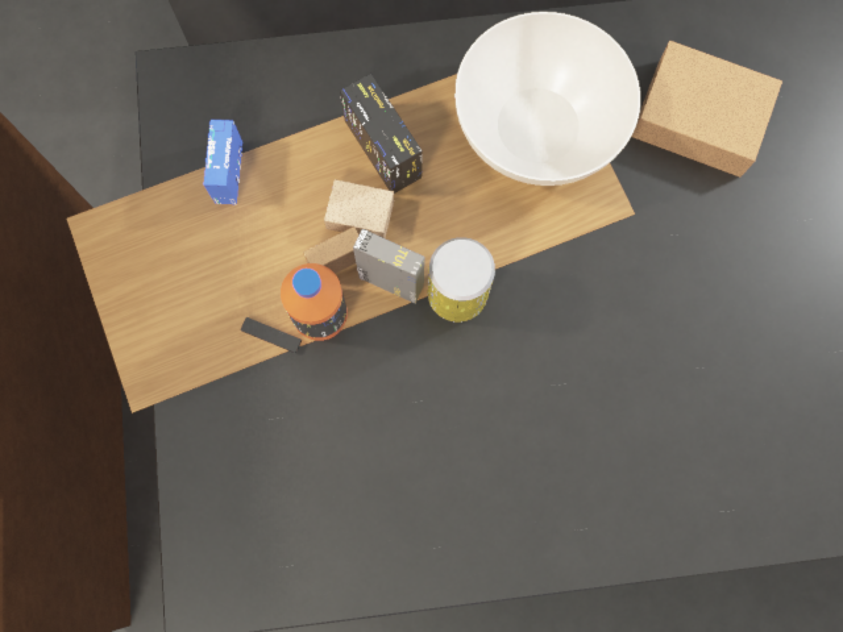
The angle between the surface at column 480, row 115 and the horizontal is 44°.
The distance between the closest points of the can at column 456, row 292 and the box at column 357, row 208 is 8 cm.
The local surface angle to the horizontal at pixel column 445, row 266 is 0°.
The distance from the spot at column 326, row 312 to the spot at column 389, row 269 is 9 cm.
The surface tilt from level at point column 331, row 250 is 1°.
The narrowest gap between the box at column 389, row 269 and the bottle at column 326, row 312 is 3 cm.
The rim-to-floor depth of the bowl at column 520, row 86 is 8 cm.
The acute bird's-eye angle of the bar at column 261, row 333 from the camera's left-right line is 22°.
